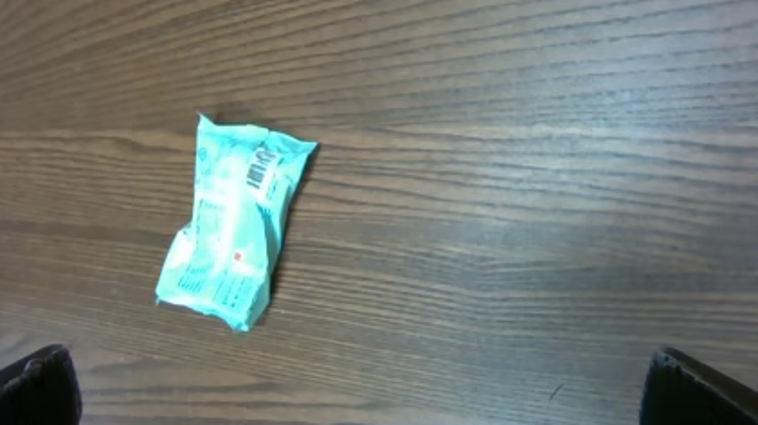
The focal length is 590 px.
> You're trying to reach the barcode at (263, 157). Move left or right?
left
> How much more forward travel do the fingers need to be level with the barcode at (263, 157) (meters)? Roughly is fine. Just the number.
0.26
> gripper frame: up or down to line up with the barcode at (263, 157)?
down
